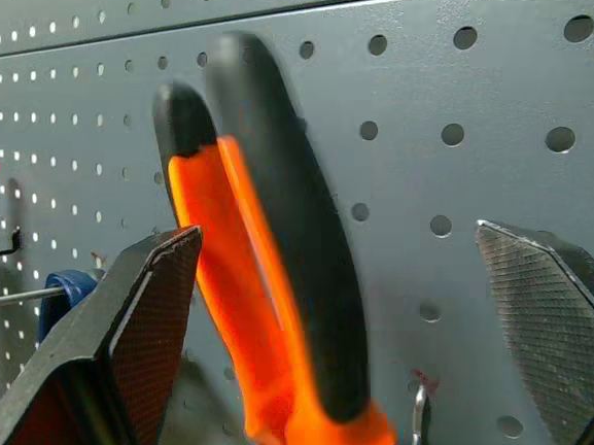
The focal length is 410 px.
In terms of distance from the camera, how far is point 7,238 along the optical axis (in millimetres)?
301

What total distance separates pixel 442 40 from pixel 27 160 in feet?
0.90

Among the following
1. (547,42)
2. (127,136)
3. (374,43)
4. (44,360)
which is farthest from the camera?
(127,136)

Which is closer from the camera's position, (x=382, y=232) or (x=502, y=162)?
(x=502, y=162)

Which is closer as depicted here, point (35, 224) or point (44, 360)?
point (44, 360)

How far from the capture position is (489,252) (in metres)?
0.10

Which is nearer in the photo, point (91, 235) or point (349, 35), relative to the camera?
point (349, 35)

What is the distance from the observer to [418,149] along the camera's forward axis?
12.4cm

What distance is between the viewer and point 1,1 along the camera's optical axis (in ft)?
0.88

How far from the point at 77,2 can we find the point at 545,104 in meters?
0.23

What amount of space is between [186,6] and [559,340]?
0.18 meters

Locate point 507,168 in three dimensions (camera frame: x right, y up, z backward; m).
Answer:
(0.058, 0.015, -0.111)

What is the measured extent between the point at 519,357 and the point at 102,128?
0.21 m

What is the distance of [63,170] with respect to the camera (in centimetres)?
24.3

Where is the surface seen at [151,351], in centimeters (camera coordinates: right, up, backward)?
(-2.5, -2.2, -7.1)

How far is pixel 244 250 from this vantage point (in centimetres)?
9.5

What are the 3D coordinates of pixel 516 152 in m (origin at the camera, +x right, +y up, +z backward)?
(0.060, 0.019, -0.110)

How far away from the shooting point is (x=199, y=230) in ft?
0.30

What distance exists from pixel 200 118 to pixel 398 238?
0.242ft

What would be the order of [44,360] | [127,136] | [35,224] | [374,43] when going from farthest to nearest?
[35,224]
[127,136]
[374,43]
[44,360]

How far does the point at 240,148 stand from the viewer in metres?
0.09

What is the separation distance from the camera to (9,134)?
283mm

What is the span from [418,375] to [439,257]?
0.04 m
